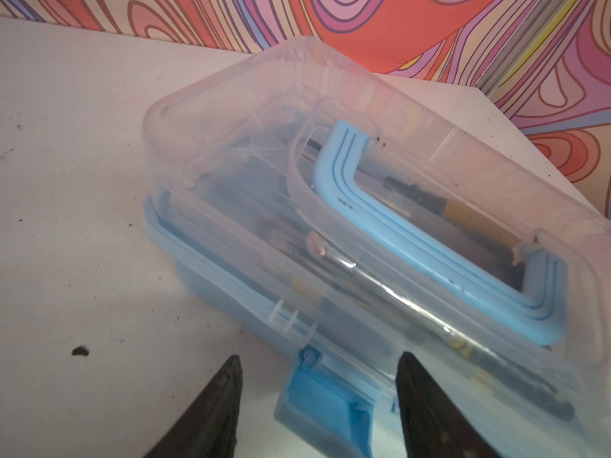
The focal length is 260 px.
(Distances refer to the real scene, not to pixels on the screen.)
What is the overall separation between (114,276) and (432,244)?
0.661 feet

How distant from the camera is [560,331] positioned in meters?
0.10

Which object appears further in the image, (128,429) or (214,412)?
(128,429)

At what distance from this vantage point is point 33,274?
0.17m

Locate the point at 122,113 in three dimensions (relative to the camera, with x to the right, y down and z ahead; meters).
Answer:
(-0.180, -0.107, 0.261)

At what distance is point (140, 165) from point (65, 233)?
7.6 cm

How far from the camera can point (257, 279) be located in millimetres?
123

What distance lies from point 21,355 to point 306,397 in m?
0.16

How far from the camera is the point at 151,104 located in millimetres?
280

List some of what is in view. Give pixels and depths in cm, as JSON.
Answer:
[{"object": "blue latch", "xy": [318, 400], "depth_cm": 11.4}]

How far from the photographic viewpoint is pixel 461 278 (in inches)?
3.92

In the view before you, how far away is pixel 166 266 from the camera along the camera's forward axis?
0.20 metres

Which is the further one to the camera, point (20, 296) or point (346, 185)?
point (20, 296)

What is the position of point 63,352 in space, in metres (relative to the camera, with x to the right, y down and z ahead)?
(-0.139, 0.066, 0.156)

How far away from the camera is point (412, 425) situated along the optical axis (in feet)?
0.24

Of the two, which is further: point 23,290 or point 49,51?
point 49,51

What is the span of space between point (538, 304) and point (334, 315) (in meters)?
0.09

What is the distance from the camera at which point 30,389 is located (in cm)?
14.6
